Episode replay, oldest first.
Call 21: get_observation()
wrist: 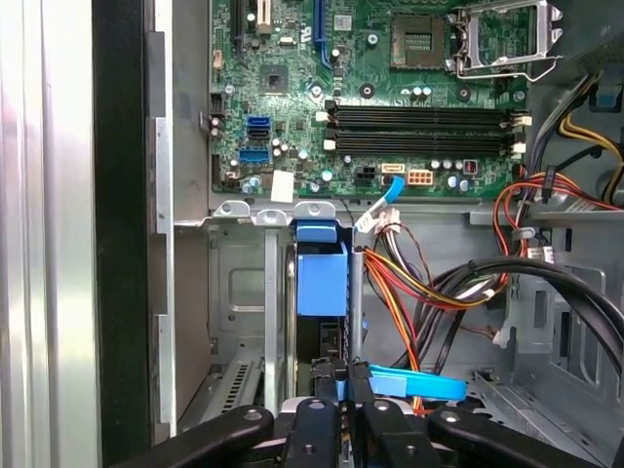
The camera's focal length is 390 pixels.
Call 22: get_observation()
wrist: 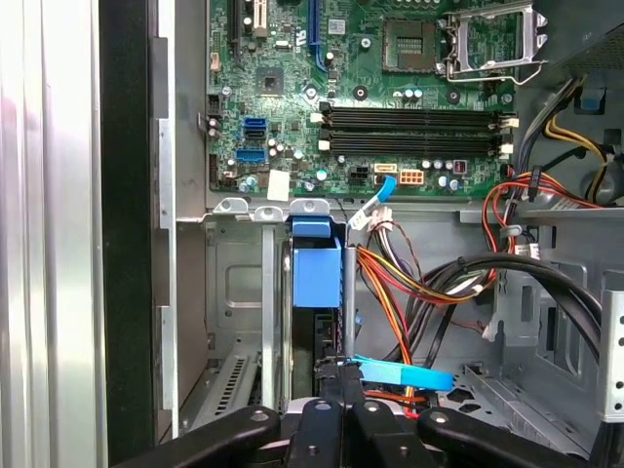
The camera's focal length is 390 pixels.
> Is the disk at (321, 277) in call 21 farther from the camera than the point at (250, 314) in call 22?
no
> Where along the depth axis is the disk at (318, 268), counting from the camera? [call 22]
6.7 inches
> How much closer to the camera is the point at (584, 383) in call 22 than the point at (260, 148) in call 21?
2.4 inches
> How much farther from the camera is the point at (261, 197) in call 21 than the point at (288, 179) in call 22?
1.6 inches
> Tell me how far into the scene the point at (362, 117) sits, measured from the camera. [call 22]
11.8 inches
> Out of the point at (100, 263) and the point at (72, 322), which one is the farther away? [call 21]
the point at (72, 322)
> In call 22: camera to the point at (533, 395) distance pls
11.1 inches
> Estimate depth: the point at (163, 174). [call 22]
6.1 inches
